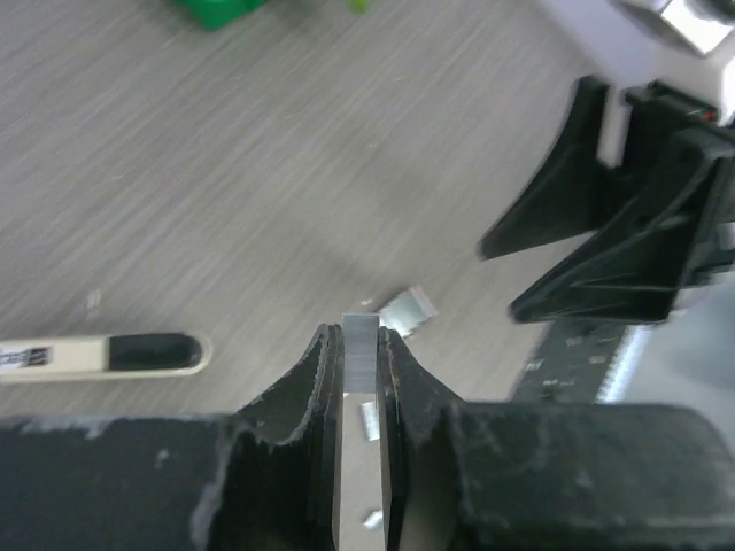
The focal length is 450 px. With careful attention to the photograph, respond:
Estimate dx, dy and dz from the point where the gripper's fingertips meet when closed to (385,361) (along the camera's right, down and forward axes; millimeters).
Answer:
(7, 2, -42)

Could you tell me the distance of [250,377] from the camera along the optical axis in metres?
0.403

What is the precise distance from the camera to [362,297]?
454 mm

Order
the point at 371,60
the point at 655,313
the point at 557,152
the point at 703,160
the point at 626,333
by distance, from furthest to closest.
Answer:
the point at 626,333
the point at 371,60
the point at 557,152
the point at 655,313
the point at 703,160

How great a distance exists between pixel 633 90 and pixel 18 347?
0.423m

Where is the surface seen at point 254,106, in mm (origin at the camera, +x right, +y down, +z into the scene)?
(-115, -173, 451)

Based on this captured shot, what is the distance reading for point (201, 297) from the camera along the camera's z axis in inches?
15.74

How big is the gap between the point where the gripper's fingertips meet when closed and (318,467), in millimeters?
80

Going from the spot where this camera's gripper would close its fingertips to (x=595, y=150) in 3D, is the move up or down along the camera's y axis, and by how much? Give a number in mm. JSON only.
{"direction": "up", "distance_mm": 93}

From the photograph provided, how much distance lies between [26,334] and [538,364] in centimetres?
49.3

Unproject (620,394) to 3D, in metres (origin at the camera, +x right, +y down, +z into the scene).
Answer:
(0.311, 0.144, 0.551)

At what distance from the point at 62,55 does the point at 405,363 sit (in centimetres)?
45.7

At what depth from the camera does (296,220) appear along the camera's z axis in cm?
44.5

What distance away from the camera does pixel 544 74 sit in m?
0.609

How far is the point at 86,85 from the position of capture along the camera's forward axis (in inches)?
15.65

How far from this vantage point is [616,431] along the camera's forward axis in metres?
0.033

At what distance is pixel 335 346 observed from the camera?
0.395 ft

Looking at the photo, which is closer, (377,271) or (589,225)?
(589,225)

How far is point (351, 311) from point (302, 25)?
0.316 meters

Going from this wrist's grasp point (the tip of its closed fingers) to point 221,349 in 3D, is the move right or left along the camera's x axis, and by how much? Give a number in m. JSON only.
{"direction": "left", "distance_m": 0.127}

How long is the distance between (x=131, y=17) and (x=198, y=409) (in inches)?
14.54

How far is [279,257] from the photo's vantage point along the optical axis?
432 millimetres

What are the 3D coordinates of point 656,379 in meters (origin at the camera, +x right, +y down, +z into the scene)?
(0.372, 0.131, 0.578)

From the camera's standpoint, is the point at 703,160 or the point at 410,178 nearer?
the point at 703,160

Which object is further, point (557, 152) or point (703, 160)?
point (557, 152)

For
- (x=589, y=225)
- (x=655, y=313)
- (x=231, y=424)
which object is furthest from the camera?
(x=589, y=225)

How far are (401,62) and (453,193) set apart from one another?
16.6cm
